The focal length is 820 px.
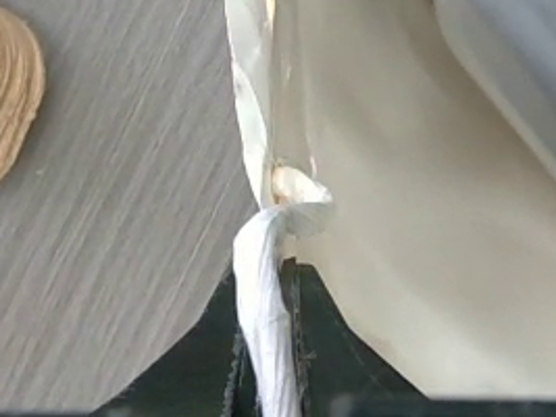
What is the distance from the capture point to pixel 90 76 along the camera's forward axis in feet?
1.500

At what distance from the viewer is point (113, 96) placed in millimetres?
453

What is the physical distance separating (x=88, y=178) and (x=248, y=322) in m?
0.362

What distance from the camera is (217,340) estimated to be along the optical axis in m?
0.103

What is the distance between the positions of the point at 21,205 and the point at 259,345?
393mm

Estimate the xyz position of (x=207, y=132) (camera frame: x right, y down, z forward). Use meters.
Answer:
(-0.038, -0.041, 0.437)

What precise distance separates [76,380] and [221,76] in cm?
18.4

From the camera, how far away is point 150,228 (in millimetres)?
445

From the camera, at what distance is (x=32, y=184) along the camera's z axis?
1.525 ft

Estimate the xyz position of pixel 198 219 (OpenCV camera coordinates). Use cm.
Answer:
(-4.2, 0.6, 43.8)

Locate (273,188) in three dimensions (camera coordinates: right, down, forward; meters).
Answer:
(-0.001, -0.003, 0.136)

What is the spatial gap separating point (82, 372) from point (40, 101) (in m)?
0.153

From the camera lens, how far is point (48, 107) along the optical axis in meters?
0.464

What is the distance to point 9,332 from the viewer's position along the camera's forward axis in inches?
18.35

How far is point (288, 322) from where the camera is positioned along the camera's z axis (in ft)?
0.361

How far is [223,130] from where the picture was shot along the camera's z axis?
43.5 centimetres
